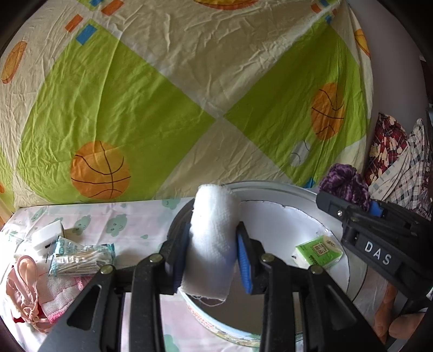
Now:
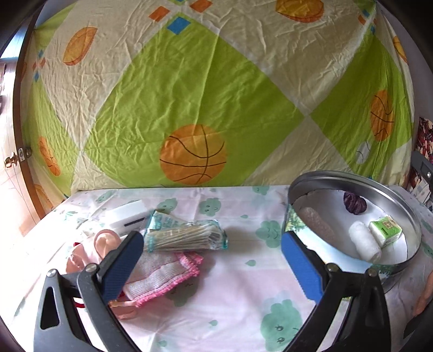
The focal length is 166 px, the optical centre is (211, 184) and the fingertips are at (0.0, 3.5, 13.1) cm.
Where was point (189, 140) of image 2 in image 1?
[91, 157]
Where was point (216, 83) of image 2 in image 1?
[111, 94]
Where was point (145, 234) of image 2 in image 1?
[52, 258]
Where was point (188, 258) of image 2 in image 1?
[83, 283]
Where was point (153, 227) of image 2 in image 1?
[58, 252]
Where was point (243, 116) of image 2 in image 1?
[139, 127]
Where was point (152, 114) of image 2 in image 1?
[59, 134]
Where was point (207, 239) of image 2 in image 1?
[96, 266]
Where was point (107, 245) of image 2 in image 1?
[28, 269]
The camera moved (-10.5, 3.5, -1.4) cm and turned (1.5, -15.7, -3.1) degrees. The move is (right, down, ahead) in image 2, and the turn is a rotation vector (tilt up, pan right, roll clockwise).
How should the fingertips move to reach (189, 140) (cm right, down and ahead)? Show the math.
In image 1: (91, 157)
Lens distortion: too large to triangulate
Estimated depth: about 32.1 cm
Right of the camera: about -4.4 cm
Down from the camera: about -9.0 cm
Offset = (right, down, depth) - fingertips = (-4.4, -9.0, 32.1) - (0.0, 3.5, 13.1) = (-4.4, -12.5, 19.0) cm
Would the fingertips close on that exact spot? no
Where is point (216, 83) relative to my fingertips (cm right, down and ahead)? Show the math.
In image 1: (111, 94)
Lens distortion: too large to triangulate
Estimated depth: about 26.5 cm
Right of the camera: about 0.9 cm
Down from the camera: about -18.8 cm
Offset = (right, down, depth) - fingertips = (0.9, -18.8, 26.5) - (0.0, 3.5, 13.1) = (0.9, -22.3, 13.4) cm
Would the fingertips close on that exact spot? no
